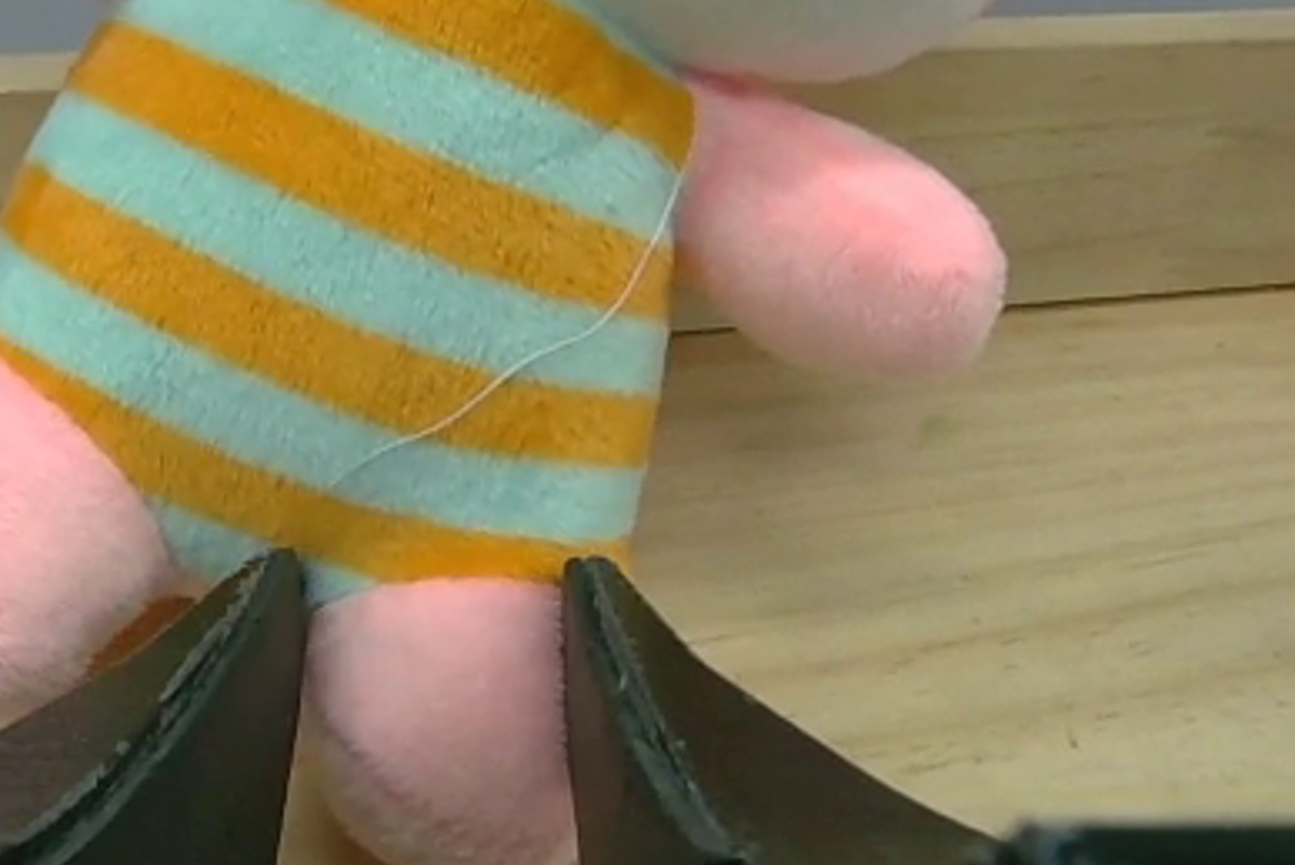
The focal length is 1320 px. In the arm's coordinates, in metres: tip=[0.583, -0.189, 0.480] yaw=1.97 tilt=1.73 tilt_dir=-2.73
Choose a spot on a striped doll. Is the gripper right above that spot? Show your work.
Striped doll: pixel (385, 215)
Spot straight below the gripper: (436, 580)
Gap right in the image: about -0.008 m
Gap up in the image: about 0.013 m
Image right, in the arm's axes = (cos(yaw), sin(yaw)) = (cos(1.97), sin(1.97)) = (-0.389, 0.921)
Image up, in the arm's axes = (-sin(yaw), cos(yaw)) = (-0.921, -0.389)
Move = gap right * image right + gap up * image up = -0.008 * (-0.389, 0.921) + 0.013 * (-0.921, -0.389) = (-0.009, -0.012) m
New position = tip + move = (0.583, -0.189) + (-0.009, -0.012) = (0.574, -0.201) m
Distance to move = sqrt((-0.009)^2 + (-0.012)^2) = 0.015 m
Lined up (within 0.02 m)? 0.015 < 0.02, so yes
